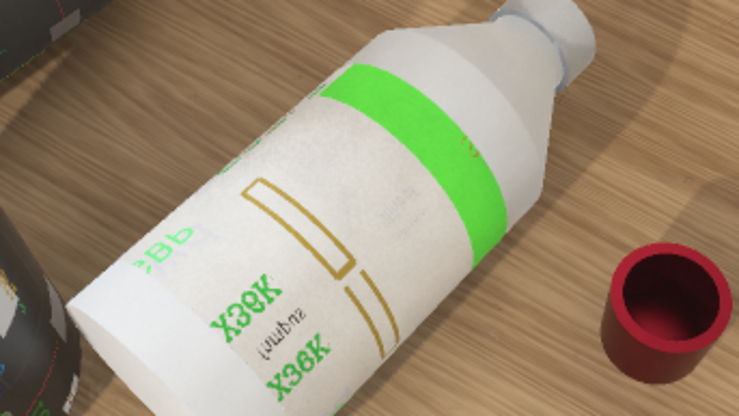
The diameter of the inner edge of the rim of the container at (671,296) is 2.5 centimetres.
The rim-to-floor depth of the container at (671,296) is 2.1 centimetres.
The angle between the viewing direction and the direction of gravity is 31°.
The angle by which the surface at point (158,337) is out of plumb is 86°.
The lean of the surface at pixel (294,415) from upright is 19°.
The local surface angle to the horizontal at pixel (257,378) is 43°.
